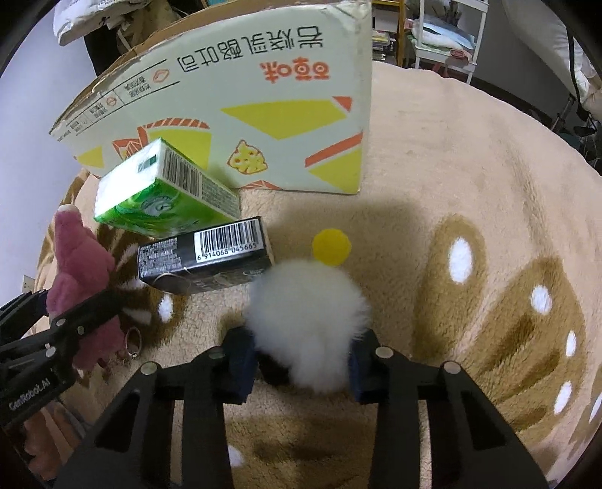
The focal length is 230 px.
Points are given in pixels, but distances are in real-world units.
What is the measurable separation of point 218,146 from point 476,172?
17.9 centimetres

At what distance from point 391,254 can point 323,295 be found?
0.190 feet

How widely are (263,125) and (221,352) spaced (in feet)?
0.32

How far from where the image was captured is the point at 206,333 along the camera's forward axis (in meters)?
0.13

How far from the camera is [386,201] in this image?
0.14 m

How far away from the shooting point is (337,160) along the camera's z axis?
110 millimetres

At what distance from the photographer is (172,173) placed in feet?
0.27

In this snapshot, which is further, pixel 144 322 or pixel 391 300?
pixel 144 322

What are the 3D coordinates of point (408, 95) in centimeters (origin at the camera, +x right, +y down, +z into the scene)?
(10.6, -15.1, 17.2)

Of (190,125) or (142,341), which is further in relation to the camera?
(142,341)

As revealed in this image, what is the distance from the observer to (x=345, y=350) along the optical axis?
8.2cm

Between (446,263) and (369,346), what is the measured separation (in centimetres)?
7.7

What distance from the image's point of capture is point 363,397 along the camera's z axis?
0.200ft

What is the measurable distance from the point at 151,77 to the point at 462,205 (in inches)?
7.50

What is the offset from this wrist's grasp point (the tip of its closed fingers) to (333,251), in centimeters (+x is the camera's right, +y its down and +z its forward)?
(1.8, -3.5, 0.1)

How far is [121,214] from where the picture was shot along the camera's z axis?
81mm

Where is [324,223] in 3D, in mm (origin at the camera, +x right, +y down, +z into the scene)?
(14, -16, 138)

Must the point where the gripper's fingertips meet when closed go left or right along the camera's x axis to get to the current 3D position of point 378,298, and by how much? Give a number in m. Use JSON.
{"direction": "right", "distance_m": 0.041}

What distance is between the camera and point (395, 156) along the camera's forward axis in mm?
147

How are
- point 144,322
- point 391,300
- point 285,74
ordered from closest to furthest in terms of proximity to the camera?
point 285,74
point 391,300
point 144,322

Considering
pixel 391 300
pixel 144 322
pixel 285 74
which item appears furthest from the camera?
pixel 144 322

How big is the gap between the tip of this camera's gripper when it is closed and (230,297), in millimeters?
43

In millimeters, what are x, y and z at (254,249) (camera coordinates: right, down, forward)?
(-19, 0, 95)

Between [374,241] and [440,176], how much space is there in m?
0.07

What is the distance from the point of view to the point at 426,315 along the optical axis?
111 millimetres

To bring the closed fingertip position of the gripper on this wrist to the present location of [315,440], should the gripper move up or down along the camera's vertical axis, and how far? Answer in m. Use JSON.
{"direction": "down", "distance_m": 0.071}

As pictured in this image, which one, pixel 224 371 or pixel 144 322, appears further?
pixel 144 322
